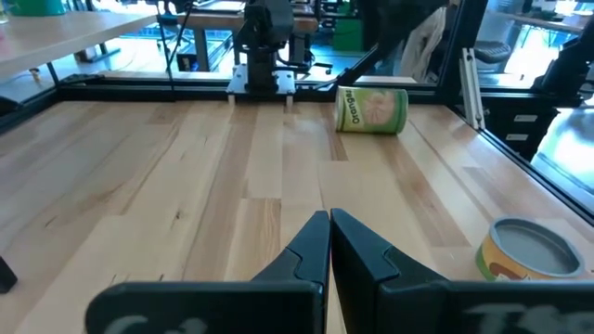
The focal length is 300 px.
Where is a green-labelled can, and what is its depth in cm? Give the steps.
Pixel: (372, 108)
Edge pixels: (336, 108), (407, 112)
Size in pixels = √((407 − 336)² + (112 − 108)²) = 71 px
True size ≈ 10.4 cm
Depth = focal length × true size ÷ size in pixels = 300 × 10.4 ÷ 71 = 43.9 cm
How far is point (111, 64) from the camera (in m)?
2.930
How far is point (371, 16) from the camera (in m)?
0.420
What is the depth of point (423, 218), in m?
0.307
